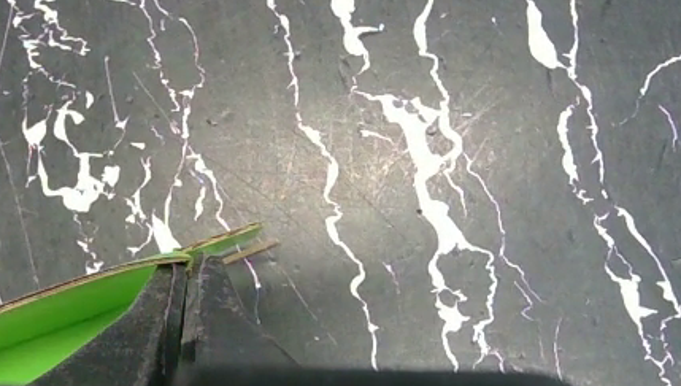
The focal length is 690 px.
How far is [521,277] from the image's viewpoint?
10.44 inches

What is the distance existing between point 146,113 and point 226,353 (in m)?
0.185

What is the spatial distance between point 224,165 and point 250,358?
177 mm

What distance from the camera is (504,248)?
26.5cm

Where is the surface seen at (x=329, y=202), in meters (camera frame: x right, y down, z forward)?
(-0.005, 0.004, 0.260)

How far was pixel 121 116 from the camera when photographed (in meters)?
0.254

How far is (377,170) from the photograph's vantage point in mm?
263

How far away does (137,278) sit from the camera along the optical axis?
0.240 m

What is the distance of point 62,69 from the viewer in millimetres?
253

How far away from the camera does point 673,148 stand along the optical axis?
275 millimetres

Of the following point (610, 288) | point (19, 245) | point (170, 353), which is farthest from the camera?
point (610, 288)

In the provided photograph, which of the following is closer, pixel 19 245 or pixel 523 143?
pixel 19 245

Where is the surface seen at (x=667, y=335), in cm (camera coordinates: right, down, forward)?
(11.5, 5.1, 26.9)

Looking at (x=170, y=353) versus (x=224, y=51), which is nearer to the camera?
(x=170, y=353)

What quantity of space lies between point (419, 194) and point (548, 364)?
0.076 meters

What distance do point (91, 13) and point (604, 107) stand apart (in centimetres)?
19.7

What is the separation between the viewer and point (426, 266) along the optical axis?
262 mm

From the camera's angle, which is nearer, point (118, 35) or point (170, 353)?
point (170, 353)

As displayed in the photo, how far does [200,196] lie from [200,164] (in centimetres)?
1.2

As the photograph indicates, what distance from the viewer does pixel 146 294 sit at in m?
0.112

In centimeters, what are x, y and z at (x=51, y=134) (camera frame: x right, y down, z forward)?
(-11.1, -2.3, 25.1)

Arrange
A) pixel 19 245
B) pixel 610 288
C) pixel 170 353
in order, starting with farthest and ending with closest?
1. pixel 610 288
2. pixel 19 245
3. pixel 170 353

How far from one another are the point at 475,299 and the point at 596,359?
4.8 centimetres
